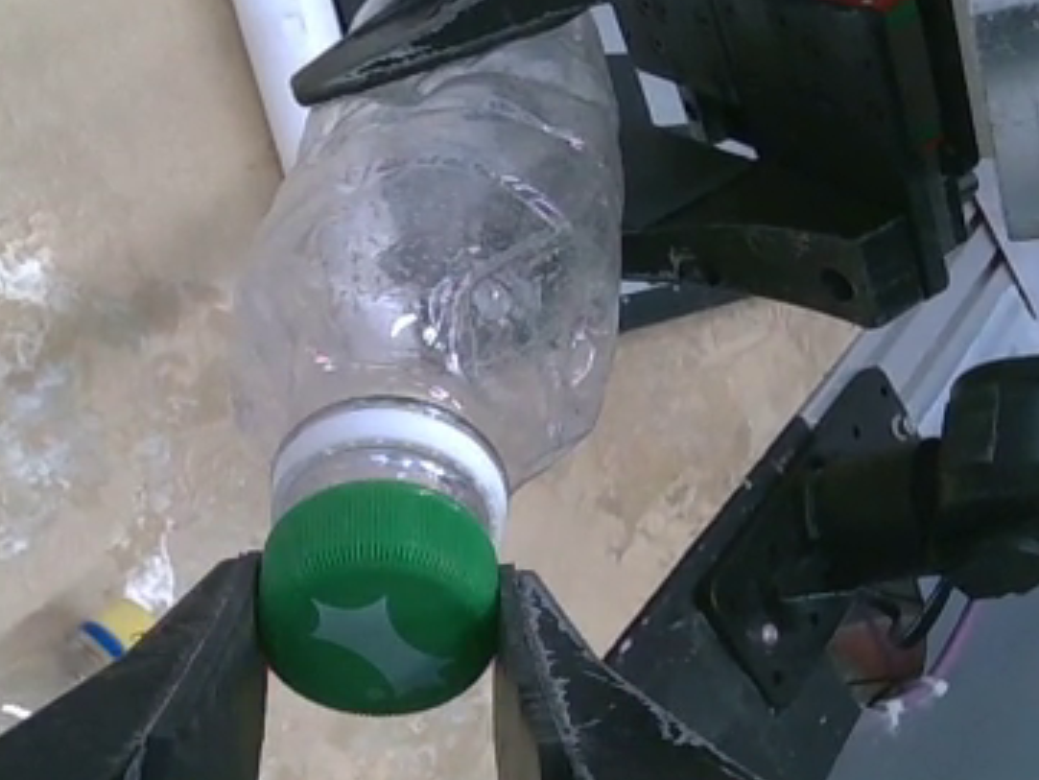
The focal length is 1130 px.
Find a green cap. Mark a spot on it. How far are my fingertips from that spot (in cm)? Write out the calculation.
Where the fingertips would meet: at (376, 580), depth ≈ 14.8 cm
Green cap: at (378, 571), depth ≈ 12.7 cm
Ahead = object depth − fingertip depth = 12.7 − 14.8 = -2.1 cm
Right of the fingertips ≈ 0.1 cm
Down from the fingertips ≈ -0.5 cm
Distance = √(ahead² + right² + down²) = √((-2.1)² + 0.1² + (-0.5)²) = 2.2 cm
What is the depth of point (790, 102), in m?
0.221
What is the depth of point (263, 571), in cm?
13.3
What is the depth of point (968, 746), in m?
0.585
